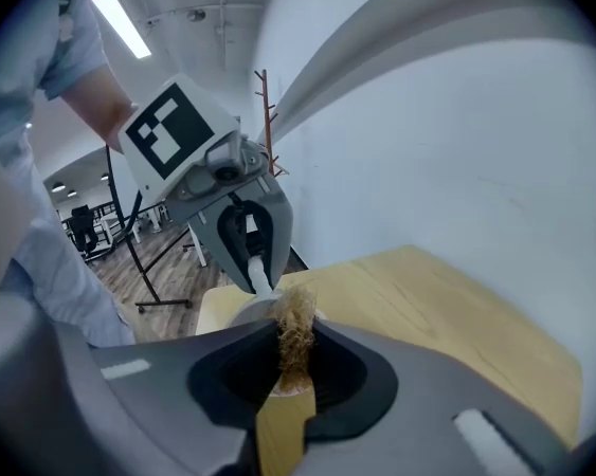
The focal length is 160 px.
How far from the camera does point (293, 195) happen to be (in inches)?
57.89

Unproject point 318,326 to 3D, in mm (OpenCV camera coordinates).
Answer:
(13, 55, 91)

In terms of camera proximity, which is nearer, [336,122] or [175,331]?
[336,122]

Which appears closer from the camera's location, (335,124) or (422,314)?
(422,314)

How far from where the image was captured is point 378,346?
6.0 centimetres

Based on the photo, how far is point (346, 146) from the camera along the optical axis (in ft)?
2.177

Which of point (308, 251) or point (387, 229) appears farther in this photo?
point (308, 251)

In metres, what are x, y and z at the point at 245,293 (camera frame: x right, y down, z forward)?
(-0.105, 0.111, 0.299)

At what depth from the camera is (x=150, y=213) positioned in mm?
2930

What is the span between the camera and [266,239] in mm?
160

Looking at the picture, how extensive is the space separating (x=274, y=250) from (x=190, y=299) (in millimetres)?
1568

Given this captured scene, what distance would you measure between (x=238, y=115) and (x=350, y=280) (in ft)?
10.863

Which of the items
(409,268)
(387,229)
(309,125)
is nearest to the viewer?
(409,268)

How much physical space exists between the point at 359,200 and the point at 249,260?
2.082 ft

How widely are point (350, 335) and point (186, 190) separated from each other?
162 millimetres

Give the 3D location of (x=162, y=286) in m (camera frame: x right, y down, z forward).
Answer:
(-1.482, 0.527, 1.391)

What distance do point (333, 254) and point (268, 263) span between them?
0.862 m

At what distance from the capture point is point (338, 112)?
2.117ft

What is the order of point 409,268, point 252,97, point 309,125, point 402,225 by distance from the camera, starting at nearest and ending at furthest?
point 409,268 < point 402,225 < point 309,125 < point 252,97

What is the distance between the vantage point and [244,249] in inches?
6.67

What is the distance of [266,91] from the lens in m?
0.838

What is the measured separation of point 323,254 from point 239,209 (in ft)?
3.283

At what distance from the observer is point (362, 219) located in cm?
67.9
